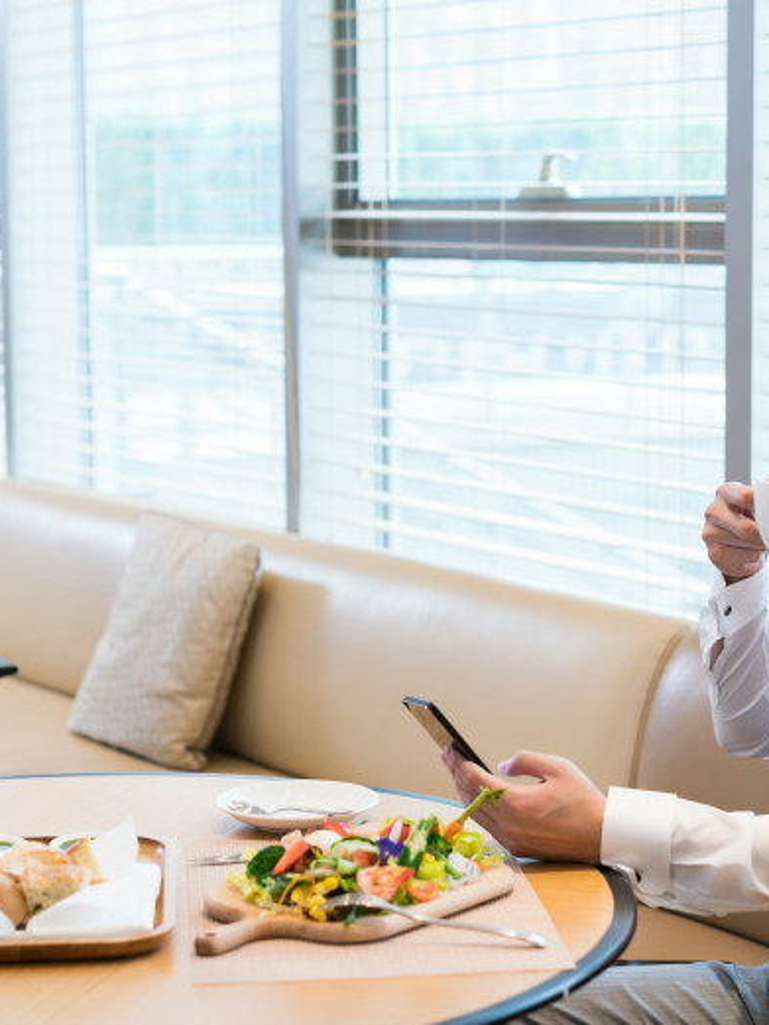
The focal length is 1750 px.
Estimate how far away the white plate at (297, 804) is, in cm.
174.4
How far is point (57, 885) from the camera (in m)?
1.406
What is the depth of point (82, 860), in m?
1.474
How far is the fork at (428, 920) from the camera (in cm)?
140.9
